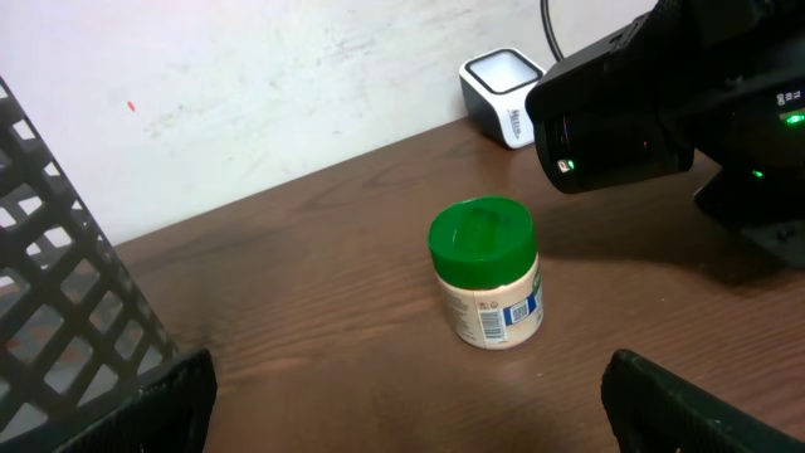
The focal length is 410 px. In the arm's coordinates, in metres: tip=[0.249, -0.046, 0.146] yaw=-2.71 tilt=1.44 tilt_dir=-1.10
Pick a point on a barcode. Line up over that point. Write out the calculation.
Barcode: pixel (491, 316)
Spot straight below the gripper: below the image
Gap right in the image ≈ 0.024 m
Gap up in the image ≈ 0.121 m
Image right, in the arm's axes = (cos(yaw), sin(yaw)) = (cos(-2.71), sin(-2.71)) = (-0.908, -0.418)
Image up, in the arm's axes = (-sin(yaw), cos(yaw)) = (0.418, -0.908)
Move = gap right × image right + gap up × image up = 0.024 × (-0.908, -0.418) + 0.121 × (0.418, -0.908) = (0.029, -0.120) m
Goal = tip + move = (0.249, -0.046) + (0.029, -0.120) = (0.278, -0.166) m
Distance to move = √(0.029² + (-0.120)²) = 0.123 m
Already lined up (within 0.02 m)? 0.123 ≥ 0.02, so no
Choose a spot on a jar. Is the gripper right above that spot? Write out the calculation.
Jar: pixel (482, 238)
Spot straight below the gripper: below the image
Gap right in the image ≈ 0.029 m
Gap up in the image ≈ 0.142 m
Image right, in the arm's axes = (cos(yaw), sin(yaw)) = (cos(-2.71), sin(-2.71)) = (-0.908, -0.418)
Image up, in the arm's axes = (-sin(yaw), cos(yaw)) = (0.418, -0.908)
Move = gap right × image right + gap up × image up = 0.029 × (-0.908, -0.418) + 0.142 × (0.418, -0.908) = (0.033, -0.141) m
Goal = tip + move = (0.249, -0.046) + (0.033, -0.141) = (0.282, -0.187) m
Distance to move = √(0.033² + (-0.141)²) = 0.145 m
Lined up (within 0.02 m)? 0.145 ≥ 0.02, so no
